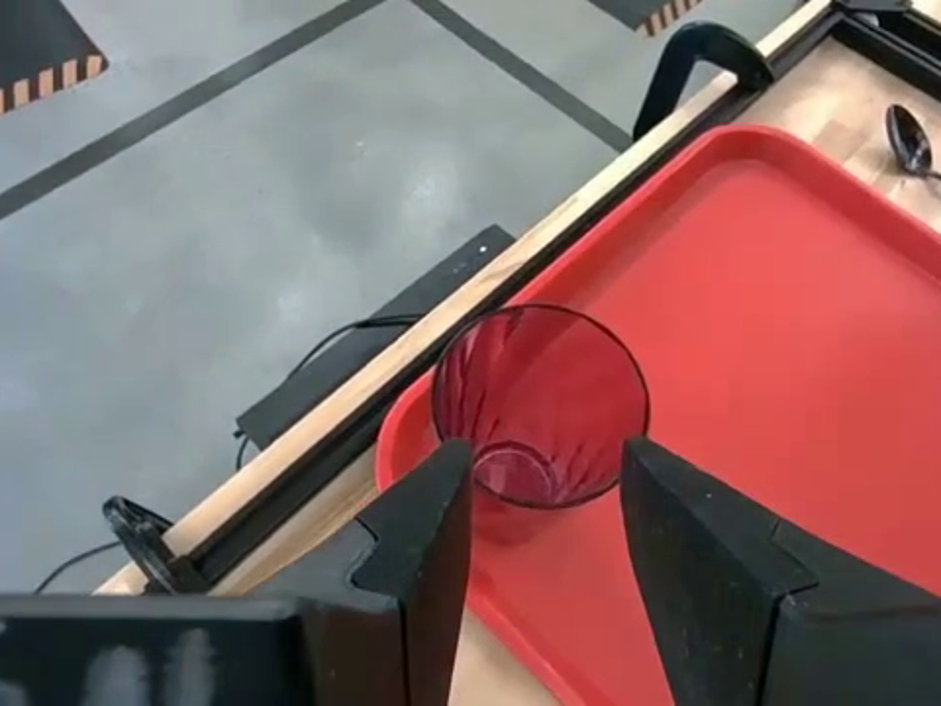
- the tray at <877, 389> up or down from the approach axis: Down
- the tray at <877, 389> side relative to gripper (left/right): Right
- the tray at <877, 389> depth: 0.461 m
